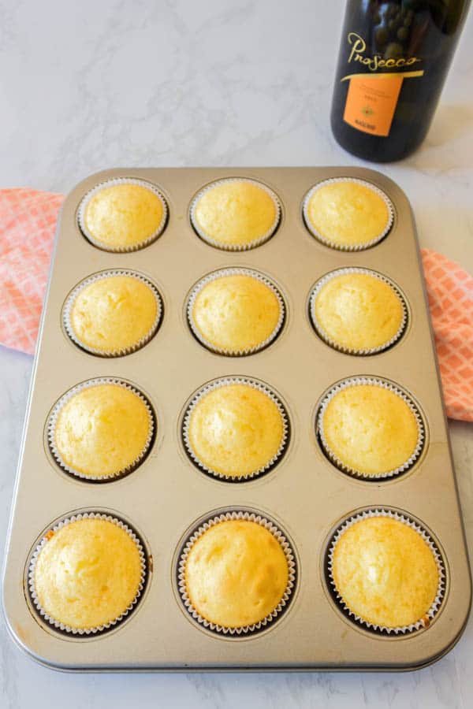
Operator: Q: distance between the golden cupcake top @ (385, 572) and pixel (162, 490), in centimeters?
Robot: 13.8
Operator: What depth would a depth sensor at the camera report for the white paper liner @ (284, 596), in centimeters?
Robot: 56.2
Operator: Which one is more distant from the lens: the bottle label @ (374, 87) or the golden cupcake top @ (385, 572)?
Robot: bottle label
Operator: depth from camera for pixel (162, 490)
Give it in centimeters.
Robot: 58.8
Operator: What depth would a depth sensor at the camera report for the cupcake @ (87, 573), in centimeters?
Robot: 56.0
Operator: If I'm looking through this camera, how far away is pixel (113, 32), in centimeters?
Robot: 87.5
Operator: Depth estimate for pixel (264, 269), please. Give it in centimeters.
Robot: 67.1
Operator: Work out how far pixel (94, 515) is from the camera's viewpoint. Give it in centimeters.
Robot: 58.1
